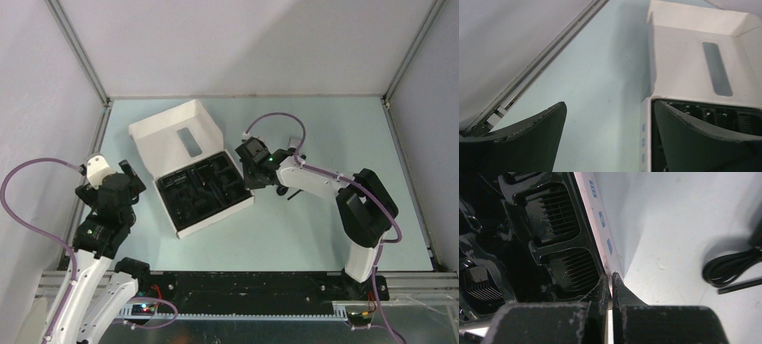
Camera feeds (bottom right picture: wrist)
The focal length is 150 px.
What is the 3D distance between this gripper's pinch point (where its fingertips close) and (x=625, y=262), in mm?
57

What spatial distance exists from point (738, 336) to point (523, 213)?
315mm

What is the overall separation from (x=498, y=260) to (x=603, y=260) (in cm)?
10.3

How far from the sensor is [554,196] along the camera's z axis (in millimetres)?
143

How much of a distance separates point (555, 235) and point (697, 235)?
157 millimetres

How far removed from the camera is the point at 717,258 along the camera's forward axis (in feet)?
0.57

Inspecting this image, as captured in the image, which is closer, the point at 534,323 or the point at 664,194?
the point at 534,323

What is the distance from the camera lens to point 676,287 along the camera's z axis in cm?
20.4

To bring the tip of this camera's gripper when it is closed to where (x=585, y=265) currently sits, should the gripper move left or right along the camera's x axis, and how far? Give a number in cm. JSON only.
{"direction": "left", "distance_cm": 2.6}

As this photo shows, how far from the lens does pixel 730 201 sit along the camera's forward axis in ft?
0.52

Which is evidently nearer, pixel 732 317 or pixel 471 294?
pixel 471 294

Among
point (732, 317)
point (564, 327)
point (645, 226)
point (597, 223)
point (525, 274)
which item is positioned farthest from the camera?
point (732, 317)

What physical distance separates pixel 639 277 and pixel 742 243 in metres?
0.12

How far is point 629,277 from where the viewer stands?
20.9cm

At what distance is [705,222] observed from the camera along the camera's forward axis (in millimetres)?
170

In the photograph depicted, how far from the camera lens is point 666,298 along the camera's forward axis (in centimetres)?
21.2

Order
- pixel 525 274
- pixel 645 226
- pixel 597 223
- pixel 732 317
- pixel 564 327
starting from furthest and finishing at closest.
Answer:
pixel 732 317
pixel 645 226
pixel 525 274
pixel 597 223
pixel 564 327

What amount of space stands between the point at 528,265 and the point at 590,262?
68 millimetres

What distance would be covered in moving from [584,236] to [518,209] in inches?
2.79

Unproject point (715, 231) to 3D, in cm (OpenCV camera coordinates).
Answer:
(11.7, -3.1, 17.2)

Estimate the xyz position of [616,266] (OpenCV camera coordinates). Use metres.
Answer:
(0.005, 0.008, 0.170)

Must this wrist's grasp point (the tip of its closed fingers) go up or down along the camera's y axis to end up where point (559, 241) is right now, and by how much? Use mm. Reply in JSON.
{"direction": "up", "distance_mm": 34}

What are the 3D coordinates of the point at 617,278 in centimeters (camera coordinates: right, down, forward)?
(0.5, 1.6, 12.4)

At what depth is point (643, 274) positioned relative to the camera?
0.20 meters

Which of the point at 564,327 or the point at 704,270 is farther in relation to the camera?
the point at 704,270

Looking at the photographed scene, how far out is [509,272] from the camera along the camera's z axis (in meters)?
0.15

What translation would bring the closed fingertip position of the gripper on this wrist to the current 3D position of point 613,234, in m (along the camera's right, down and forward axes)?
(0.003, -0.047, 0.041)
